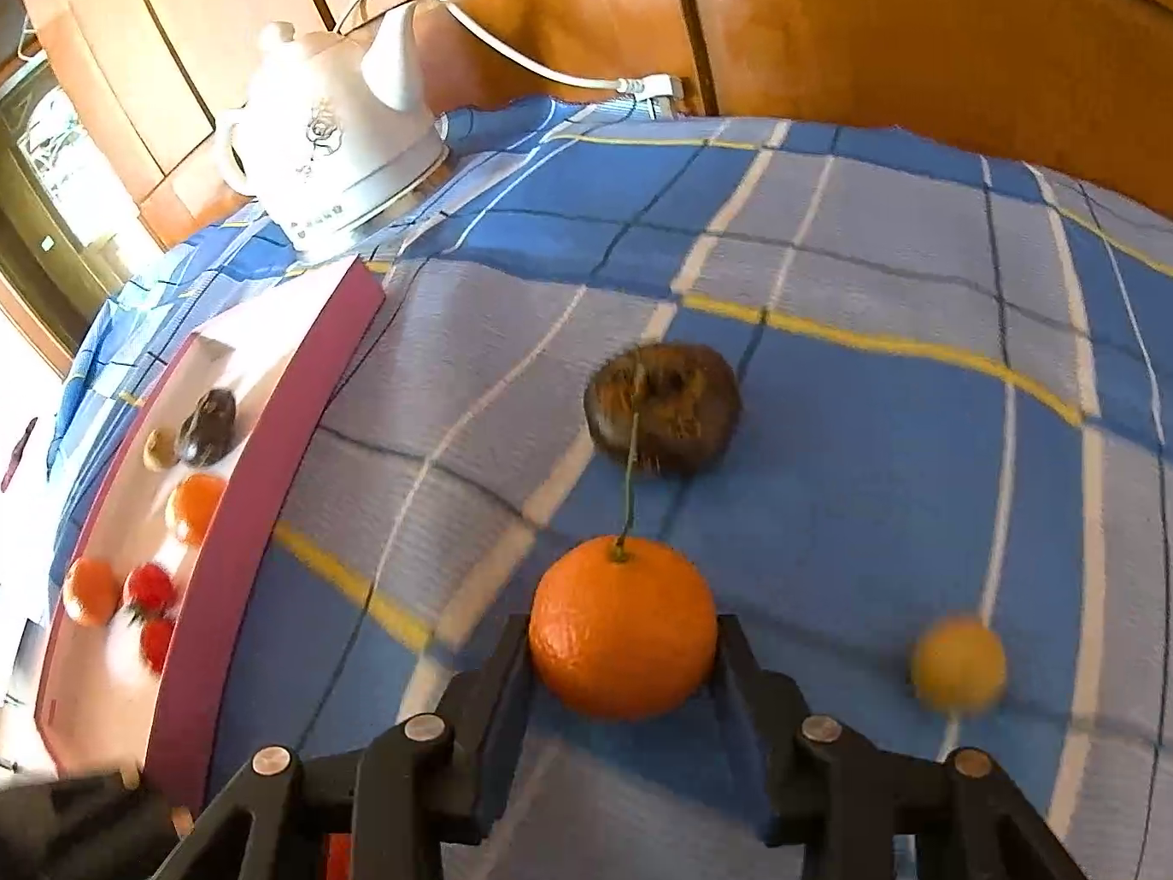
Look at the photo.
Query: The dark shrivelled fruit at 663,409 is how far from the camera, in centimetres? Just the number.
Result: 14.6
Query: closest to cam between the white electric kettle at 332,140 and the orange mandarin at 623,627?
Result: orange mandarin
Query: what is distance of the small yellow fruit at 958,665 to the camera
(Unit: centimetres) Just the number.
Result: 9.7
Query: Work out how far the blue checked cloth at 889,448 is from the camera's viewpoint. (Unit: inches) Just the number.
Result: 5.8
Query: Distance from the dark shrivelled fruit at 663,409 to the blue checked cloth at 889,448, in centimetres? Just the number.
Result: 7.1
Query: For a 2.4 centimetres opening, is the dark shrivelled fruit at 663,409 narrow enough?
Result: nope
